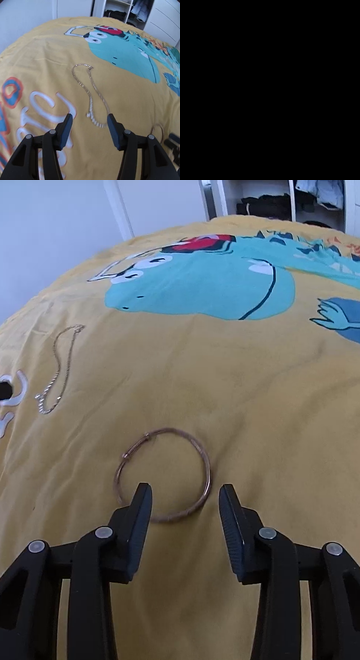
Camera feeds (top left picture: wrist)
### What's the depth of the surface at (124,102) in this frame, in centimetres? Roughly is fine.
Roughly 18 cm.

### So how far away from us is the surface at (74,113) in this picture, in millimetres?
Its depth is about 157 mm.

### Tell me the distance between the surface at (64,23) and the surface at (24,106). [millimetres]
Close to 602 mm.

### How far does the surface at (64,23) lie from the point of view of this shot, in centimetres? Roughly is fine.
The depth is 45 cm.

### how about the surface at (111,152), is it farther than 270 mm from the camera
no

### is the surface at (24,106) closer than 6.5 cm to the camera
no

